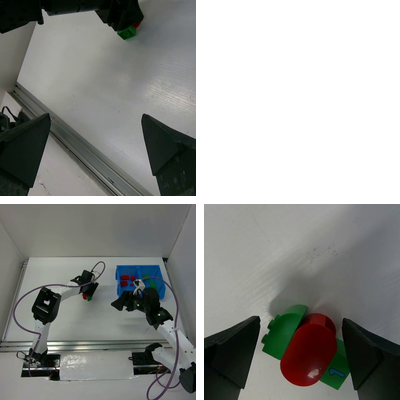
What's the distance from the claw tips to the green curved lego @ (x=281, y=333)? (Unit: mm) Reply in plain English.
The distance separating the green curved lego @ (x=281, y=333) from the fingertips is 21 millimeters.
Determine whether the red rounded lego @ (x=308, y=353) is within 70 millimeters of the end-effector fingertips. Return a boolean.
true
